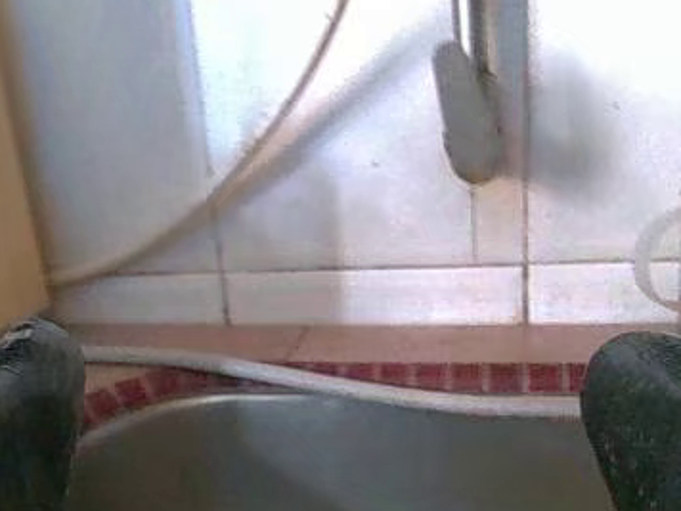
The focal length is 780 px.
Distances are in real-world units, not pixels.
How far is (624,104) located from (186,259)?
27.2cm

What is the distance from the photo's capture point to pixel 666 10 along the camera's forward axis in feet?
1.376

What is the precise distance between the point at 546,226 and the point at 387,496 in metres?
0.177

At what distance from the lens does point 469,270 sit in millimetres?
469

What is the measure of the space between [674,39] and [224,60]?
0.798ft

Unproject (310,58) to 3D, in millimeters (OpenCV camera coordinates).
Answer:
(-18, -111, 449)

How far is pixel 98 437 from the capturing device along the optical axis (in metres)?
0.389

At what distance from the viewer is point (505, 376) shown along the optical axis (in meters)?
0.404

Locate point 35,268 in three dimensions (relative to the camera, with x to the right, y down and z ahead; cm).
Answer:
(-19.7, 0.8, 48.4)

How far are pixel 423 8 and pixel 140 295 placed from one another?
25.2 cm

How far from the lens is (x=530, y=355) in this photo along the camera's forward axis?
1.396 feet

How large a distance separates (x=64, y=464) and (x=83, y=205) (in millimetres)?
445

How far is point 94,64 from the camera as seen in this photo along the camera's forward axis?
48.3cm

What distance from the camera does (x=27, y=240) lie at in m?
0.476

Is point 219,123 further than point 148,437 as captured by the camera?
Yes

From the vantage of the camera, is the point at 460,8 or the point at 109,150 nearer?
the point at 460,8

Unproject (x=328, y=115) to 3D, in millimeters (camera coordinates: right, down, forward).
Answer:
(-8, -81, 463)

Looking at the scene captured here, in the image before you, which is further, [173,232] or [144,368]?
[173,232]

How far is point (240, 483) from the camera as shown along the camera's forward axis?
425mm

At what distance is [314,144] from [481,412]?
0.612 ft

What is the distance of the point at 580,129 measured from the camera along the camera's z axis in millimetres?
440
